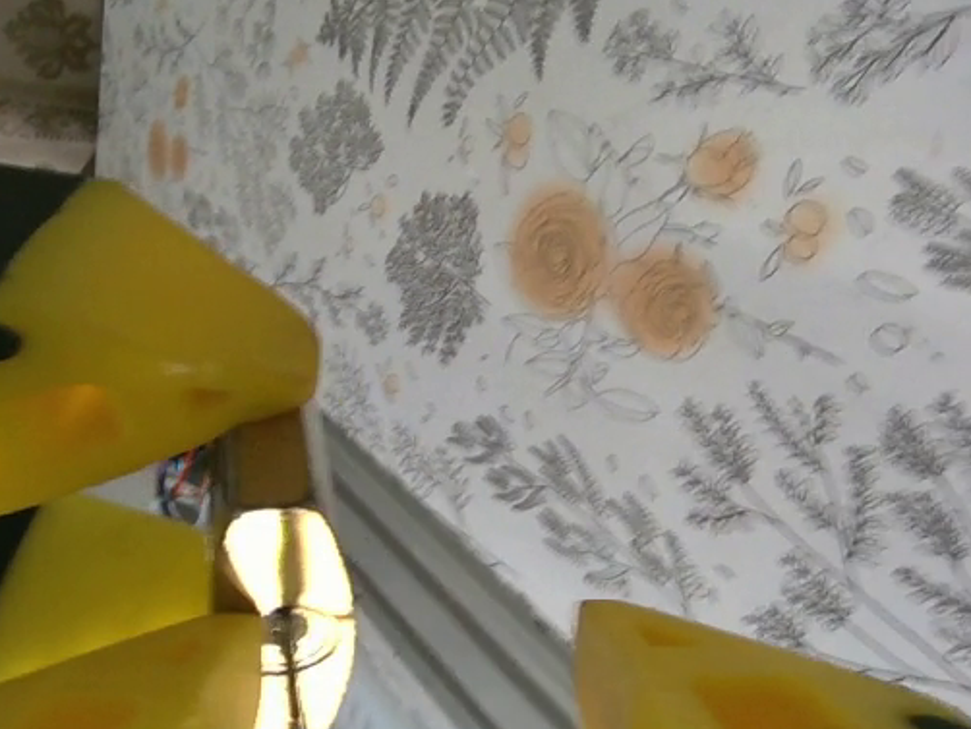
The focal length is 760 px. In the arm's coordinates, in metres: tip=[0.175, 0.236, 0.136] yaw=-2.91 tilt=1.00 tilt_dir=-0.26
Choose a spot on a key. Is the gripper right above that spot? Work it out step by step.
Key: pixel (291, 641)
Going straight down, the gripper lands at: (864, 494)
Offset right in the image ≈ -0.010 m
Offset up in the image ≈ 0.000 m
Image right, in the arm's axes = (cos(yaw), sin(yaw)) = (cos(-2.91), sin(-2.91)) = (-0.973, -0.230)
Image up, in the arm's axes = (-sin(yaw), cos(yaw)) = (0.230, -0.973)
Move = offset right * image right + offset up * image up = -0.010 * (-0.973, -0.230) + 0.000 * (0.230, -0.973) = (0.010, 0.002) m
Goal = tip + move = (0.175, 0.236) + (0.010, 0.002) = (0.185, 0.238) m
Length of the move = sqrt(0.010^2 + 0.002^2) = 0.010 m
Lined up (within 0.02 m)? 0.010 < 0.02, so yes
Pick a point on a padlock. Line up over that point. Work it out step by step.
Padlock: pixel (291, 563)
Going straight down, the gripper lands at: (864, 494)
Offset right in the image ≈ -0.003 m
Offset up in the image ≈ 0.012 m, ignoring height (the point only appears below the landing spot because of the viewpoint)
Image right, in the arm's axes = (cos(yaw), sin(yaw)) = (cos(-2.91), sin(-2.91)) = (-0.973, -0.230)
Image up, in the arm's axes = (-sin(yaw), cos(yaw)) = (0.230, -0.973)
Move = offset right * image right + offset up * image up = -0.003 * (-0.973, -0.230) + 0.012 * (0.230, -0.973) = (0.006, -0.011) m
Goal = tip + move = (0.175, 0.236) + (0.006, -0.011) = (0.181, 0.225) m
Length of the move = sqrt(0.006^2 + (-0.011)^2) = 0.013 m
Lined up to begin with (within 0.02 m)? 0.013 < 0.02, so yes
